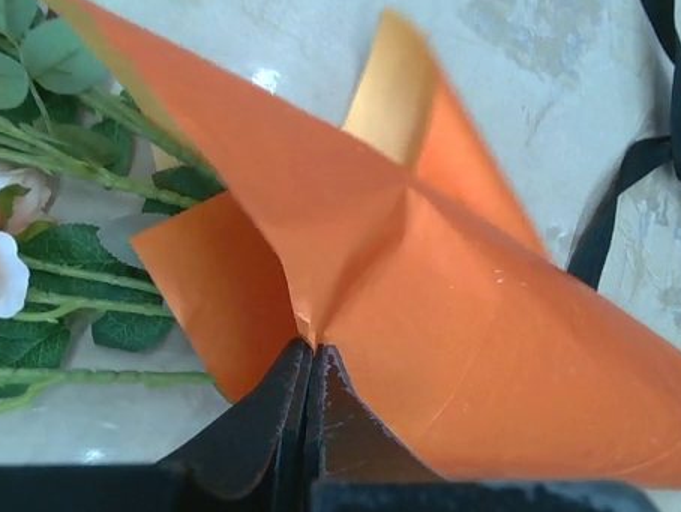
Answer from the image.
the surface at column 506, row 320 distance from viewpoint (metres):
0.209
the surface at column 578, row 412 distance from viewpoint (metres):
0.229
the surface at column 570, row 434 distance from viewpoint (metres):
0.230
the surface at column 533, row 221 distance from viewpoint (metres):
0.323
